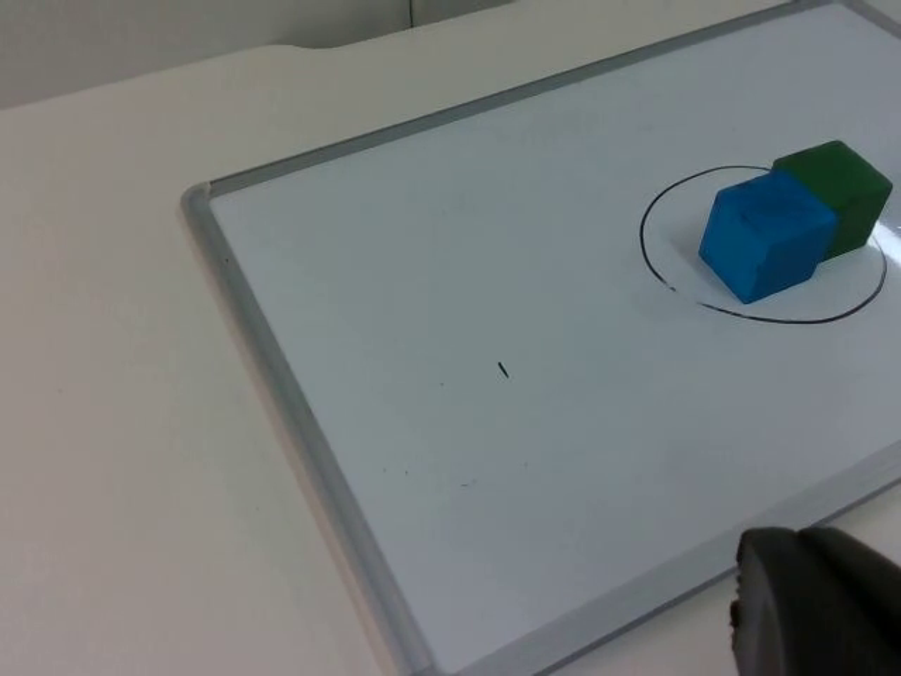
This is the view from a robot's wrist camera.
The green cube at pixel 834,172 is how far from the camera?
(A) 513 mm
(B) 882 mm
A
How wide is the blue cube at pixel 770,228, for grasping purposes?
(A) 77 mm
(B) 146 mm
A
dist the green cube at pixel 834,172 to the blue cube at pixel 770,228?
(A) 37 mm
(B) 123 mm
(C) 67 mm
C
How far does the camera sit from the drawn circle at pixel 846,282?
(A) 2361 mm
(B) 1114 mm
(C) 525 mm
C
